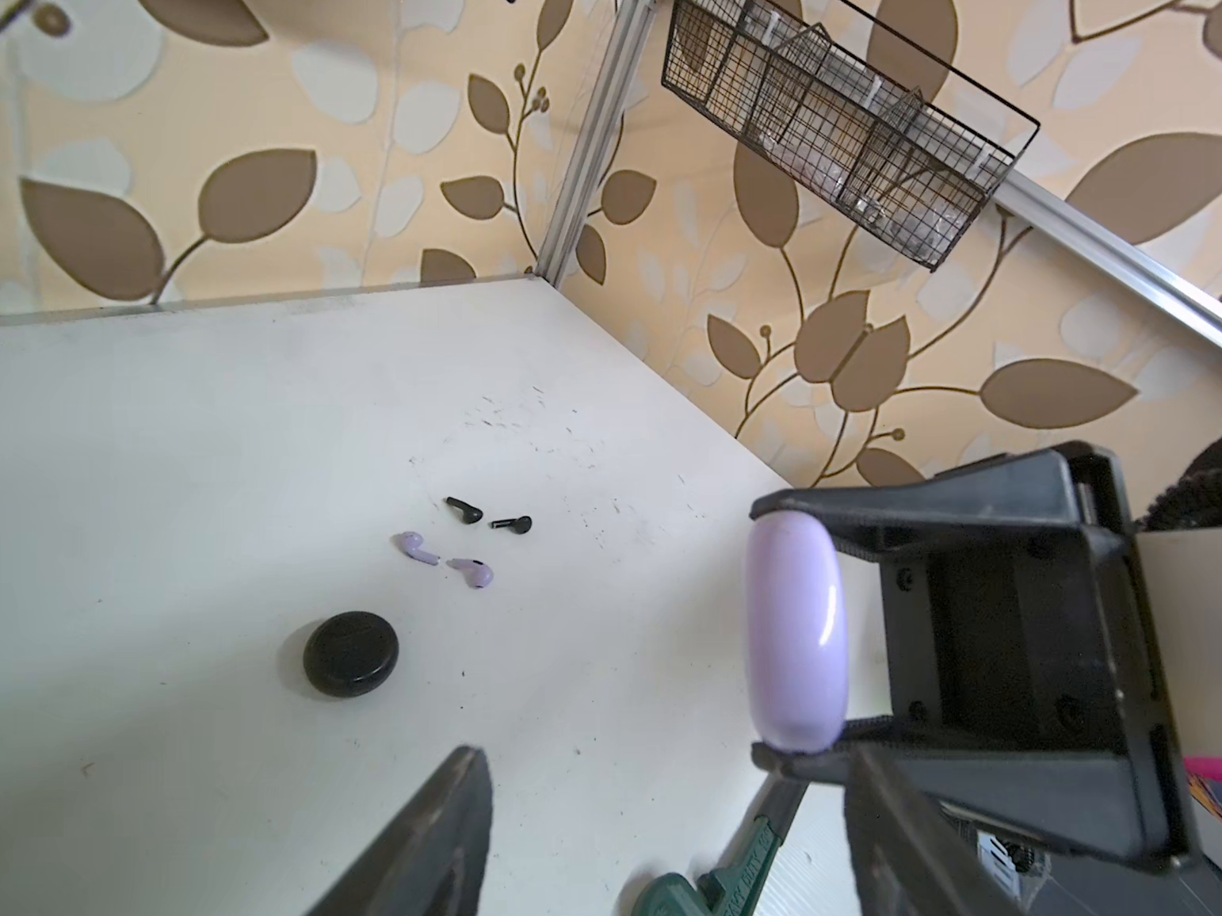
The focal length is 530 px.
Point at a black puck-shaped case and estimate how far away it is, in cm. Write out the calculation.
Position in the image: (352, 654)
Edge pixels: (320, 624), (381, 684)
Size in the image = sqrt((381 - 320)^2 + (684 - 624)^2) = 86 px
Physical size: about 4.9 cm
Distance = focal length * physical size / size in the image = 530 * 4.9 / 86 = 30.2 cm
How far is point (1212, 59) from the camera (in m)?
0.498
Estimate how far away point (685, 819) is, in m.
0.356
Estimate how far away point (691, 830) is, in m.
0.353
